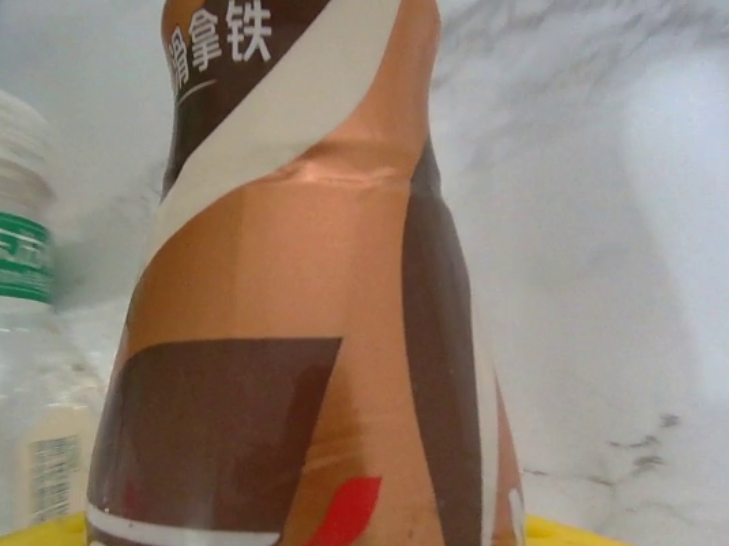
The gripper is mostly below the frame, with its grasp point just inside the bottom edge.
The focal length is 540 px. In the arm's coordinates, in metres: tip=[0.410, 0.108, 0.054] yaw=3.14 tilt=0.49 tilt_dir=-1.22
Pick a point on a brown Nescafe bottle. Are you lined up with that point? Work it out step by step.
Brown Nescafe bottle: pixel (307, 482)
Where the gripper would land: (308, 531)
Error right in the image ≈ 0.008 m
Error up in the image ≈ 0.019 m
Image right, in the arm's axes = (cos(yaw), sin(yaw)) = (cos(3.14), sin(3.14)) = (-1.000, 0.002)
Image up, in the arm's axes = (-sin(yaw), cos(yaw)) = (-0.002, -1.000)
Move = error right × image right + error up × image up = 0.008 × (-1.000, 0.002) + 0.019 × (-0.002, -1.000) = (-0.008, -0.019) m
Goal = tip + move = (0.410, 0.108) + (-0.008, -0.019) = (0.402, 0.089) m
Distance to move = √((-0.008)² + (-0.019)²) = 0.021 m
Lined up (within 0.02 m)? 0.021 ≥ 0.02, so no
